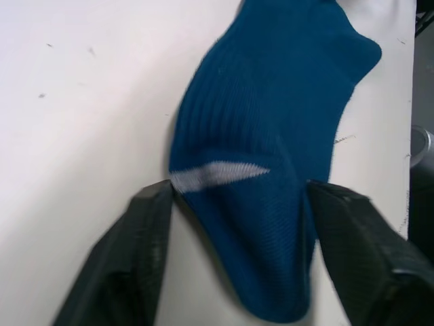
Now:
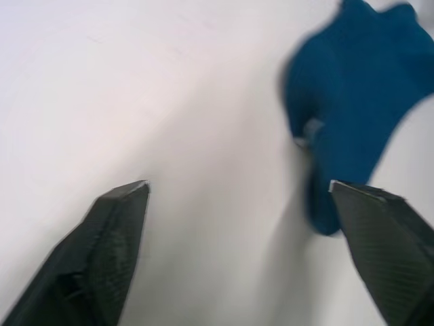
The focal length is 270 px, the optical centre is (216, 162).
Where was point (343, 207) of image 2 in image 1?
on the gripper
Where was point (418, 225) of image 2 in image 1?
on the gripper
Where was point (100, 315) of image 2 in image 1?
on the gripper
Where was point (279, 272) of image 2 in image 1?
out of view
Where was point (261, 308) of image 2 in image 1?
out of view
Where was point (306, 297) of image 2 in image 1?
out of view
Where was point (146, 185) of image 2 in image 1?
on the gripper
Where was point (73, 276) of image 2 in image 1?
on the gripper
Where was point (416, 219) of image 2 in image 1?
on the gripper
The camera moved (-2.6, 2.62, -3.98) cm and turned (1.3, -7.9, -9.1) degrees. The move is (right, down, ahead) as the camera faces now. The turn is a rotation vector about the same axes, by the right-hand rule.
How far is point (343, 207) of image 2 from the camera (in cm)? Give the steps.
In image 1: it moves with the camera, so can't triangulate
Depth ≈ 9.1 cm
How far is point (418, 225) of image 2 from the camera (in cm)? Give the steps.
In image 1: it moves with the camera, so can't triangulate
Depth ≈ 6.5 cm
